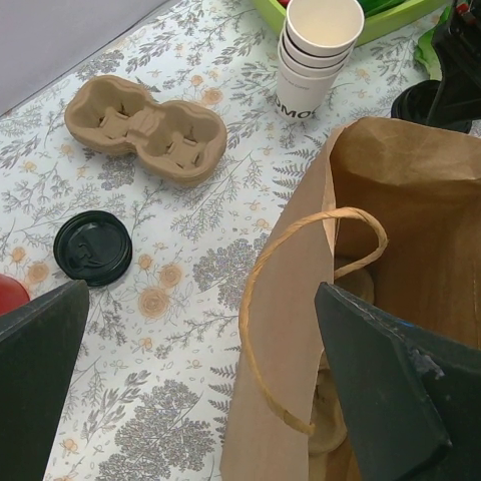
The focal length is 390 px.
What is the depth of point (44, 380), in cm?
11.1
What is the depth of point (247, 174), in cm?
55.8
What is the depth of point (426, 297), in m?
0.311
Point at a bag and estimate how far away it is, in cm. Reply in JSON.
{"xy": [448, 194], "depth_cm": 26.9}
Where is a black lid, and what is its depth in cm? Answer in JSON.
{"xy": [91, 246], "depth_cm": 49.2}
